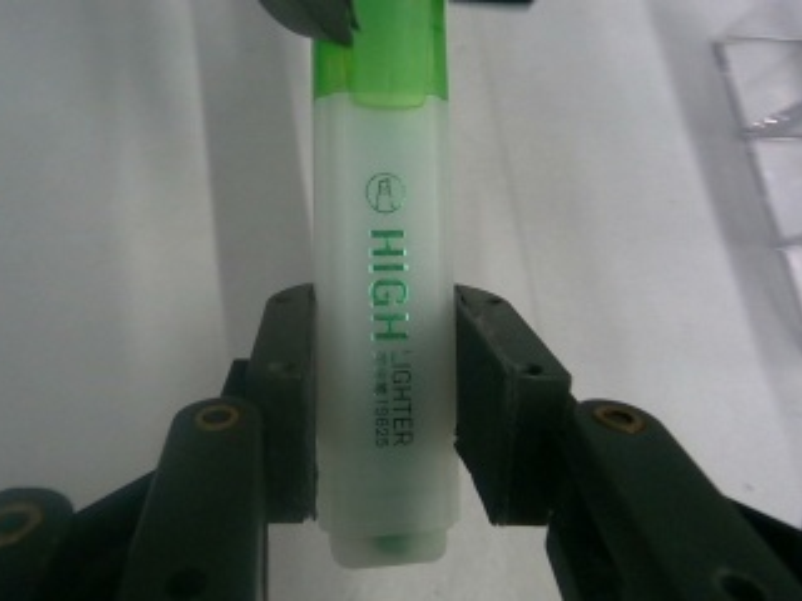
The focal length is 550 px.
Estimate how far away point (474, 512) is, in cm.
14.2
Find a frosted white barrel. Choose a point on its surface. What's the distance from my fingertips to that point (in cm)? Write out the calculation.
Where the fingertips would meet: at (378, 331), depth ≈ 11.2 cm
Frosted white barrel: at (382, 326), depth ≈ 7.9 cm
Forward = object depth - fingertip depth = 7.9 - 11.2 = -3.3 cm
Right of the fingertips ≈ -0.2 cm
Down from the fingertips ≈ -0.3 cm
Straight-line distance = √(forward² + right² + down²) = √((-3.3)² + (-0.2)² + (-0.3)²) = 3.3 cm
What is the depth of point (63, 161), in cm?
13.9
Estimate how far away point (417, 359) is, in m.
0.080
